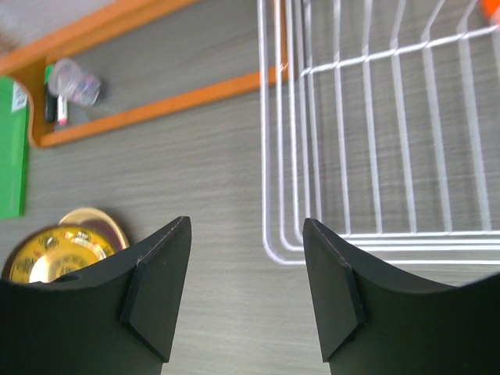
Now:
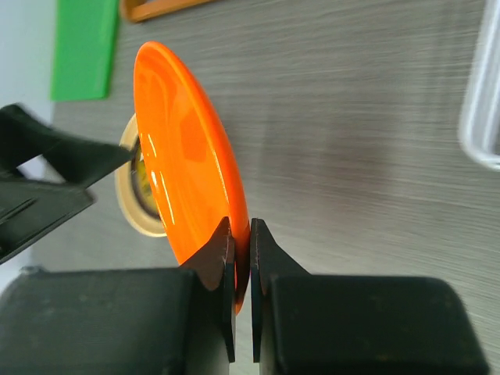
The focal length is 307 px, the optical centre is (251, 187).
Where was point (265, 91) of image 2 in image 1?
[162, 198]
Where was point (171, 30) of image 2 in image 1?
[78, 152]
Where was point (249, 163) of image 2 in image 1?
hidden
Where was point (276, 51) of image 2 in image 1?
[166, 165]
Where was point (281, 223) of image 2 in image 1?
[192, 303]
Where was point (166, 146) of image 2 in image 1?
hidden
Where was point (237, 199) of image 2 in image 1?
moved
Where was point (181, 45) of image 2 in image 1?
[89, 164]
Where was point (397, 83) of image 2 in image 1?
[251, 184]
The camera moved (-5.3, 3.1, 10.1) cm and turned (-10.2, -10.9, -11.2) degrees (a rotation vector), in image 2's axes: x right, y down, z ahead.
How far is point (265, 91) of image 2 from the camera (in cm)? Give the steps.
Match in image 1: (162, 198)
Lens distortion: small
Corrected for the turn = (162, 198) rotated by (10.2, 10.9, 11.2) degrees = (227, 132)
Shift in y = 132 - 91 = 41 px
Pixels from centre = 132 - 187 = -55 px
Depth = (focal length * move down - pixels from centre * move ahead) / shift = (307 * 3.1 - (-55) * 10.1) / 41 = (951.7 - (-555.5)) / 41 = 1507.2 / 41 = 36.8 cm
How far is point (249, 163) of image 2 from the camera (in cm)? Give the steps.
Match in image 1: hidden, so can't triangulate
Depth by eye ~ 36.9 cm
